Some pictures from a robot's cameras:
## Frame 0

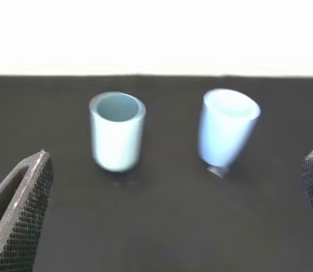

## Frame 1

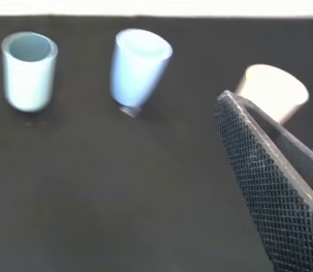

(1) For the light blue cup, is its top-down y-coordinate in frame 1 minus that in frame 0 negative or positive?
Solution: negative
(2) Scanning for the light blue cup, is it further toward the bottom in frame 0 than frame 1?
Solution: yes
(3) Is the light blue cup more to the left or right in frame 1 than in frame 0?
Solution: left
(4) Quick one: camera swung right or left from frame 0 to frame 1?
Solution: right
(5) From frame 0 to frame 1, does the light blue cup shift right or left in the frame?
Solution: left
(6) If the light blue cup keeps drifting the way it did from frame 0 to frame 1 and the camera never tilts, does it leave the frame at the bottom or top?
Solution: top
